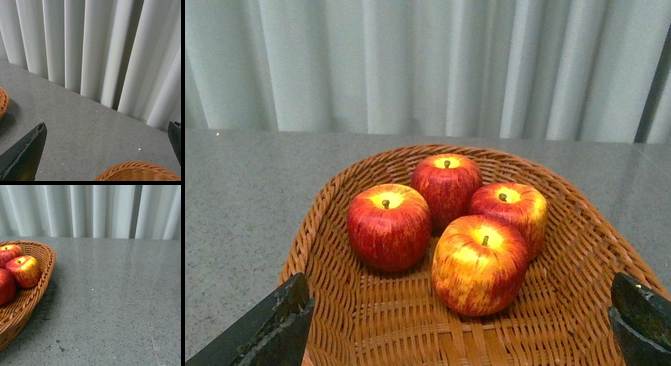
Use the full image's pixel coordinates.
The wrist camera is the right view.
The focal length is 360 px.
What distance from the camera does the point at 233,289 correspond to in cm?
30.3

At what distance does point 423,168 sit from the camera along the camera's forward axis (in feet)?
1.138

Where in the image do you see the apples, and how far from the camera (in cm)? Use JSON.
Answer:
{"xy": [481, 263], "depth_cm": 24.0}

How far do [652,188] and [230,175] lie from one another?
583mm

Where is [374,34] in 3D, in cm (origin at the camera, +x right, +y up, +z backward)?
(-8.4, 23.3, -58.0)

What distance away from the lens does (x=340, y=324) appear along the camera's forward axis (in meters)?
0.244

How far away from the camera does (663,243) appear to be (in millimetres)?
382

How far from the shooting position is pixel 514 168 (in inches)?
15.59

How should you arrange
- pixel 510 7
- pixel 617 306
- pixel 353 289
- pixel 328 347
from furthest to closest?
pixel 510 7 > pixel 353 289 > pixel 328 347 > pixel 617 306

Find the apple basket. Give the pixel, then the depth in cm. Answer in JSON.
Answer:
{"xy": [404, 362], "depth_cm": 23.2}

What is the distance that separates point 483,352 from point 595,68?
56.9 cm

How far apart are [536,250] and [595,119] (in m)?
0.454

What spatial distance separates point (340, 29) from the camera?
62.7 centimetres

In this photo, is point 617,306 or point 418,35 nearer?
point 617,306

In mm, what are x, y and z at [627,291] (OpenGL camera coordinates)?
(51, -28, -91)

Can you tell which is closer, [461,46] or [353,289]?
[353,289]

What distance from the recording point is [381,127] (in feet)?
2.151

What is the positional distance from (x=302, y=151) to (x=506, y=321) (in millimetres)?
433

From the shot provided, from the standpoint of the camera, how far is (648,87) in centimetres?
61.6
